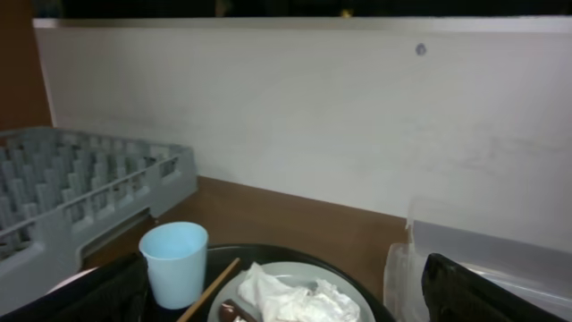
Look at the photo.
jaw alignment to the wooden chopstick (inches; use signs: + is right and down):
-4.3, 9.3
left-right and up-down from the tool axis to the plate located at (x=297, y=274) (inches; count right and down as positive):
0.7, 9.5
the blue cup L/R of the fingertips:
left
